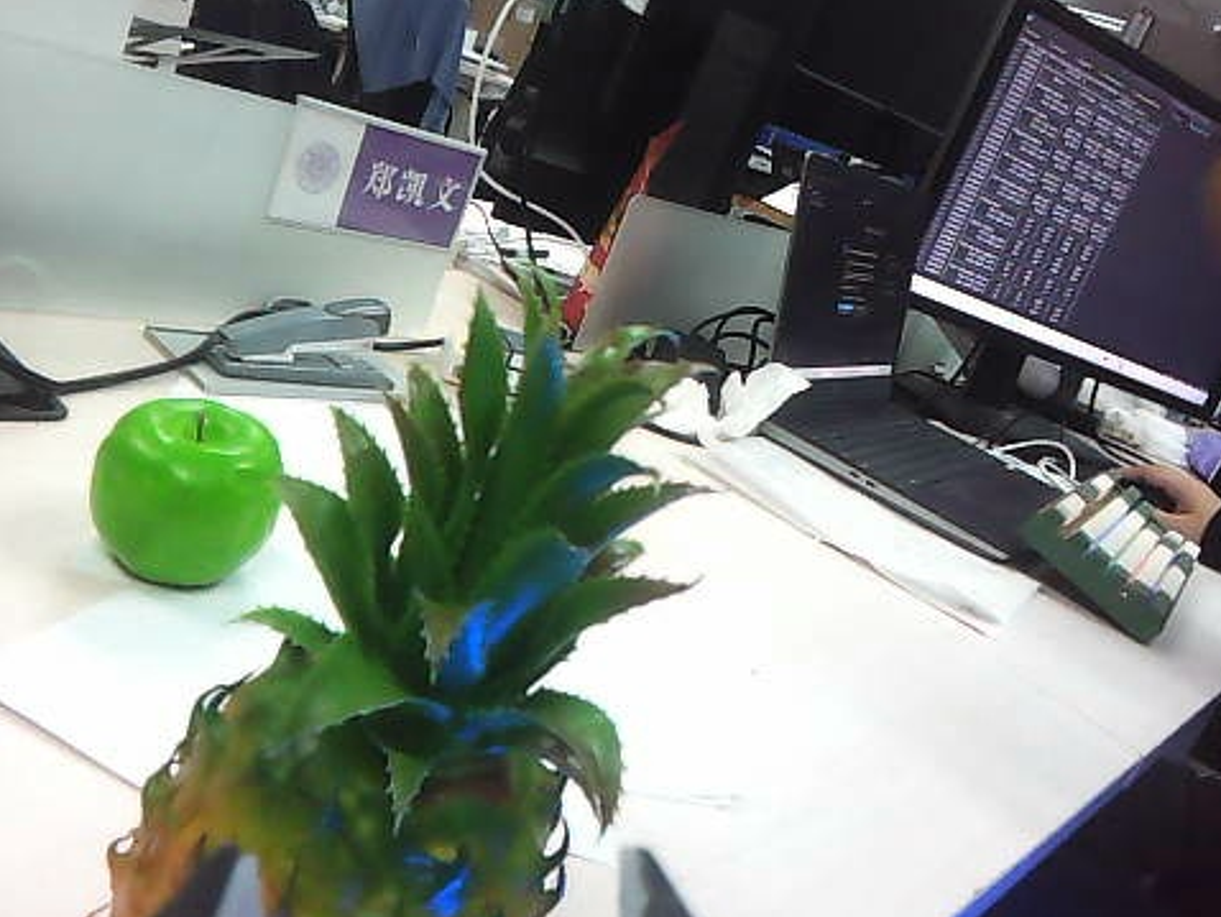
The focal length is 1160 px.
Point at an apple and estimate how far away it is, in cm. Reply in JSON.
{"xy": [187, 468], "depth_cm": 47.1}
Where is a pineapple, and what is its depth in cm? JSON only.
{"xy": [392, 762], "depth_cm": 23.0}
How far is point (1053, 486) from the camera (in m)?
1.252
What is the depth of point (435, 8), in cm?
338.4
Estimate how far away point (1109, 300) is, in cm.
149.8
